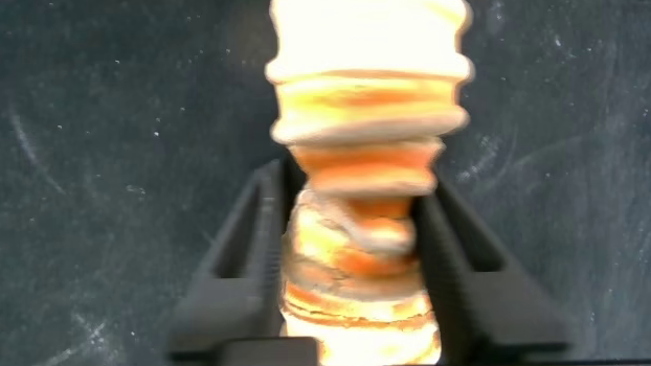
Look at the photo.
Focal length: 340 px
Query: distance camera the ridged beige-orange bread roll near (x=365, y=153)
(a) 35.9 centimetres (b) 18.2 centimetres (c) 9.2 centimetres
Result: c
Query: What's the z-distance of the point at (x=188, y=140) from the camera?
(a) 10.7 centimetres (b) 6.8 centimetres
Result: a
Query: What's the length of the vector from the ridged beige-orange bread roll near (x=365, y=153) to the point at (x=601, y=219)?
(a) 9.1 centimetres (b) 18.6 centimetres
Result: b
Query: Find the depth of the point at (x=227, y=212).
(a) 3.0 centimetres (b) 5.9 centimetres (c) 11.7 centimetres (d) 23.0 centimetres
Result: c
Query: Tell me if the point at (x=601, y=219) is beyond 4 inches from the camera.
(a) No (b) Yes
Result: b
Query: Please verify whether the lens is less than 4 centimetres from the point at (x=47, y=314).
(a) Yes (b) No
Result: b
